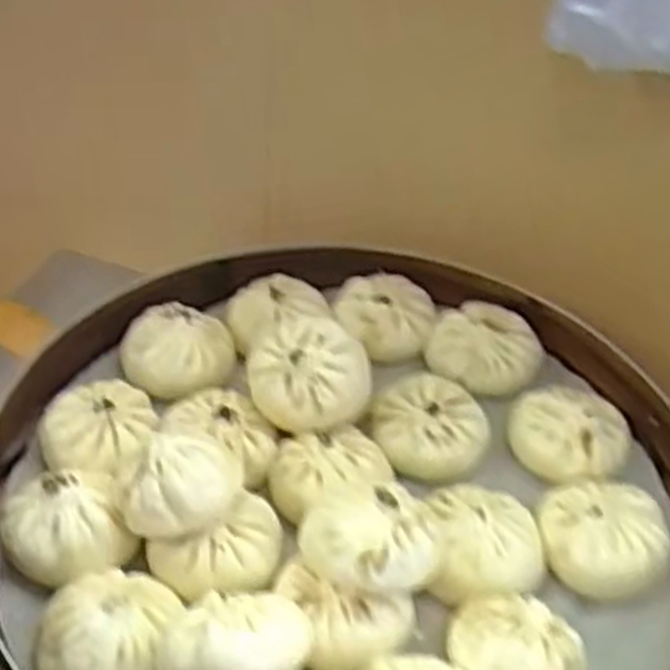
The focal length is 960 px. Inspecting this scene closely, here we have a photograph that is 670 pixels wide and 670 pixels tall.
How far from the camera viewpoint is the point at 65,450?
65.7 centimetres

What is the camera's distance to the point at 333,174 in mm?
1142

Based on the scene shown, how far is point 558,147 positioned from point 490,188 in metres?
0.070

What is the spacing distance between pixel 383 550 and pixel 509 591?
0.091m

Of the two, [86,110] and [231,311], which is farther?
[86,110]

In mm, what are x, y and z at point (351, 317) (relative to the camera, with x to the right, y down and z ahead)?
(13, -14, 791)

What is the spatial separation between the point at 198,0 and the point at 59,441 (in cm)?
34.0

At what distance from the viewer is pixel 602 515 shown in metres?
0.645

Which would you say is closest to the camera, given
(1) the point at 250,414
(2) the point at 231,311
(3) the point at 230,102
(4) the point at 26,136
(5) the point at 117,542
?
(5) the point at 117,542

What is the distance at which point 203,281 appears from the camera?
0.848m

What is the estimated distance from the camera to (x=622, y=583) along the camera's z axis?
2.073 feet

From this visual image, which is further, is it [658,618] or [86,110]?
[86,110]

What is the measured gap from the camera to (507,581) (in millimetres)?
618

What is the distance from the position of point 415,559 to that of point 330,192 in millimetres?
698

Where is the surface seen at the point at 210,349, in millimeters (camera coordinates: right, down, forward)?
(-96, 12, 741)

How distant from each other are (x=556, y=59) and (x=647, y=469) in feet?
0.986

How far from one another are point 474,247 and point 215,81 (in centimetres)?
28.5

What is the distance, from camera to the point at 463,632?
588 millimetres

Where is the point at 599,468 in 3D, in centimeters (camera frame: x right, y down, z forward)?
(19.1, 9.6, 70.9)

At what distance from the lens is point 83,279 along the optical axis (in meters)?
1.178

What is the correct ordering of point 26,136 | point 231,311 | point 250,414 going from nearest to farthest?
point 250,414
point 231,311
point 26,136

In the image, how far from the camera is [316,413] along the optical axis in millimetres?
675

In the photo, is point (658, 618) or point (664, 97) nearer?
point (658, 618)
